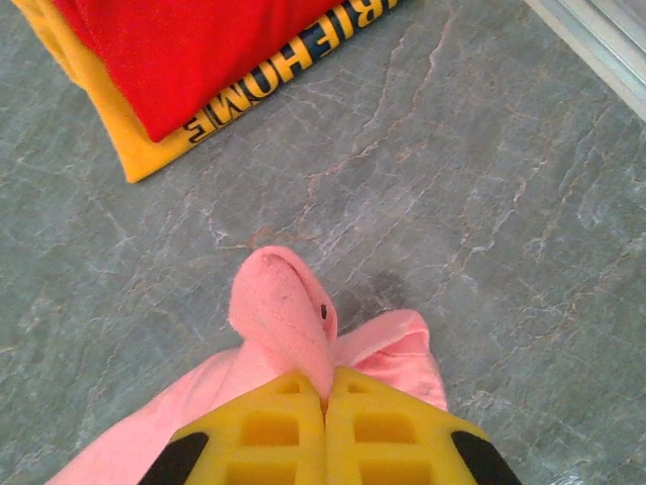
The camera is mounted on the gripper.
(1) The point at [342, 380] and the orange-yellow t-shirt at [112, 126]: which of them is farther from the lens?
Solution: The orange-yellow t-shirt at [112, 126].
(2) What's the camera's distance to the point at [391, 189]?
Solution: 219 mm.
(3) Distance of the point at [514, 289] from the lens?
Solution: 203 mm.
(4) How far is the point at [391, 189] from the orange-yellow t-shirt at [112, 126]?
Solution: 168 mm.
